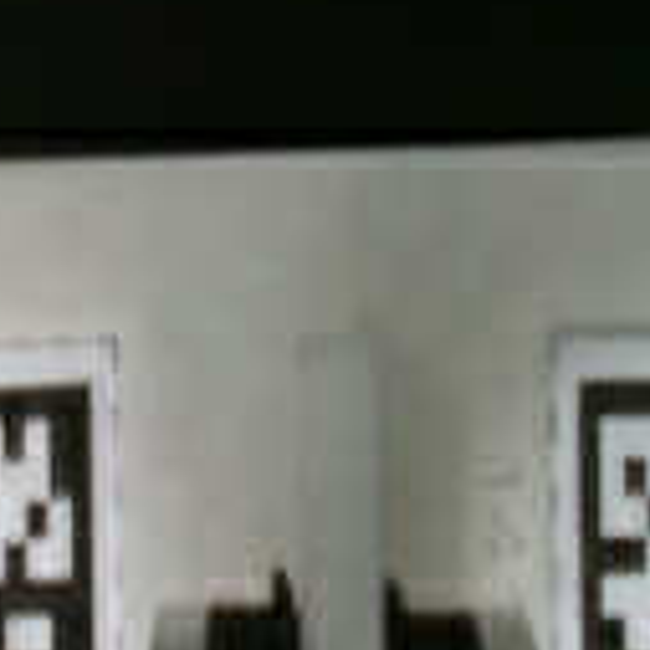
Query: Give an estimate of the distance between point (12, 396) and point (575, 263). [centimeters] Answer in JSON.
Result: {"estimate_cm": 6.2}
Query: Give an estimate of the distance between point (468, 227) and point (156, 504). [centimeters] Answer in JSON.
Result: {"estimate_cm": 3.8}
Query: Give an estimate of the distance between point (591, 232) and point (248, 309). [centimeters] Answer in JSON.
Result: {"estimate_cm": 3.7}
Query: Range to point (12, 396)? [centimeters] Answer in JSON.
Result: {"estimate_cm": 8.8}
